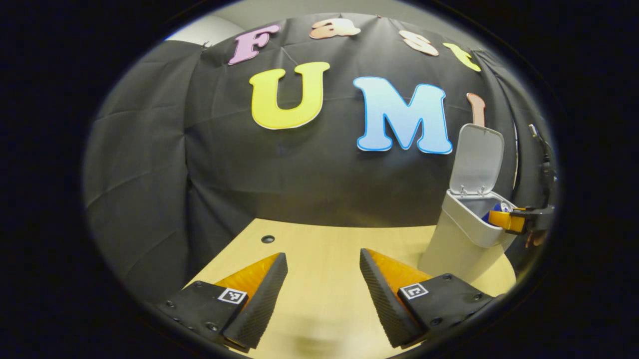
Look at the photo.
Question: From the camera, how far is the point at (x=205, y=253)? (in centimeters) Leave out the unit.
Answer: 78.4

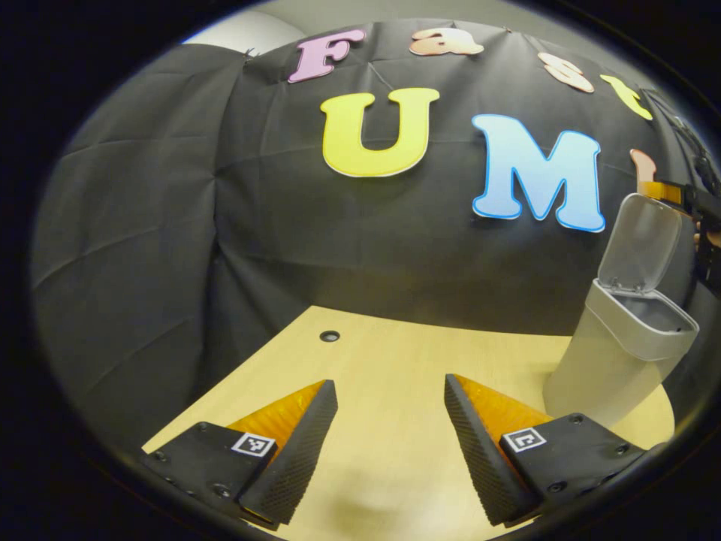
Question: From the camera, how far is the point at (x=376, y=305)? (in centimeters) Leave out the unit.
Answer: 68.9

